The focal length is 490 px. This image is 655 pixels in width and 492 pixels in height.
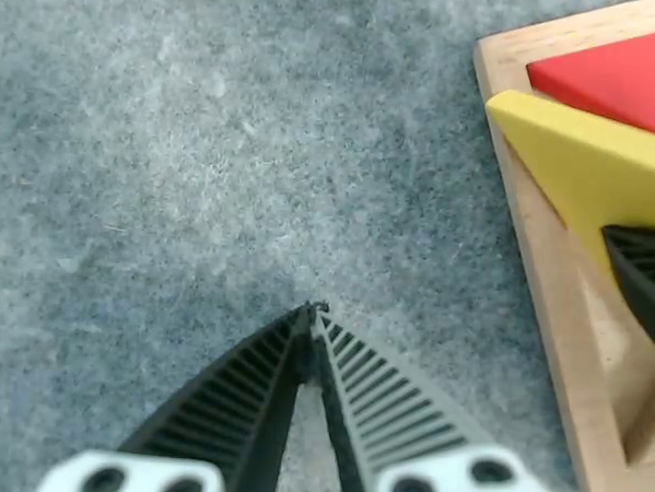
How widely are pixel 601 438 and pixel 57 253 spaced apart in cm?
15.1

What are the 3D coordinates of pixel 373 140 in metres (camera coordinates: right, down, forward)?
(0.013, -0.029, 0.138)

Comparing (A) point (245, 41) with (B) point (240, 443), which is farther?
(A) point (245, 41)

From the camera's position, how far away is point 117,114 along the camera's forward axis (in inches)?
5.73

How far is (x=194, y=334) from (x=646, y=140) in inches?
4.52

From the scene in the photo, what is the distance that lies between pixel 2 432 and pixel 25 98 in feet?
0.32

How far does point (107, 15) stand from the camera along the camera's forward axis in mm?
149

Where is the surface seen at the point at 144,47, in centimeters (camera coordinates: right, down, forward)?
(-5.4, -5.9, 14.7)

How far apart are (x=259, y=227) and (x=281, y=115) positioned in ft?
0.11

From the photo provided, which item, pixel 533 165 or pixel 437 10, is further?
pixel 437 10

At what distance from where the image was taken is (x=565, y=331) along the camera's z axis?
0.397ft

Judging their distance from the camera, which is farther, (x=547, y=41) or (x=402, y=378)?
(x=547, y=41)

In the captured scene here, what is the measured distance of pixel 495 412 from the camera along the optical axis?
0.13 metres

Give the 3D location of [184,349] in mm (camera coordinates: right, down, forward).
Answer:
(-40, 29, 137)

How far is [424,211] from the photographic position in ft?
0.44

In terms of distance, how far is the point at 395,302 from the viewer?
0.13 metres

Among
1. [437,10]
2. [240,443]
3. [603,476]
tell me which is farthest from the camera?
[437,10]

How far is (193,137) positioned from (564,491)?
0.450 feet

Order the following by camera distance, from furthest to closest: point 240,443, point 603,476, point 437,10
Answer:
1. point 437,10
2. point 603,476
3. point 240,443

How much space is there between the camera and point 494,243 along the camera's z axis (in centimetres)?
13.3

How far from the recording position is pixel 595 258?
0.12 metres

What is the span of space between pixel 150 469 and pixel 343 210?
85 mm

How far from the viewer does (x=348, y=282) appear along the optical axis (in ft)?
0.44
